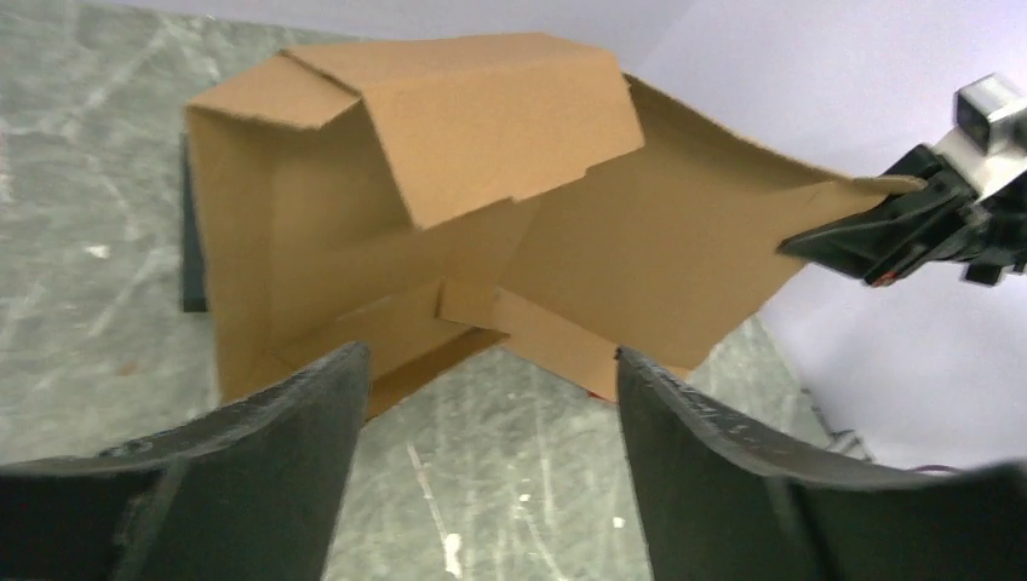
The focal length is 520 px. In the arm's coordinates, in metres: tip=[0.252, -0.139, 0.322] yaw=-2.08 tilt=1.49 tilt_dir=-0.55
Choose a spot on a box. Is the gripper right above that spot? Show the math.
Box: pixel (465, 196)
Spot straight below the gripper: (292, 525)
Offset right in the image ≈ 0.004 m
Offset up in the image ≈ 0.097 m
Image right, in the arm's axes = (cos(yaw), sin(yaw)) = (cos(-2.08), sin(-2.08)) = (-0.487, -0.873)
Image up, in the arm's axes = (-sin(yaw), cos(yaw)) = (0.873, -0.487)
Move = offset right × image right + offset up × image up = 0.004 × (-0.487, -0.873) + 0.097 × (0.873, -0.487) = (0.083, -0.051) m
Goal = tip + move = (0.252, -0.139) + (0.083, -0.051) = (0.335, -0.190) m
Distance to move = √(0.083² + (-0.051)²) = 0.097 m
Lined up (within 0.02 m)? 0.097 ≥ 0.02, so no
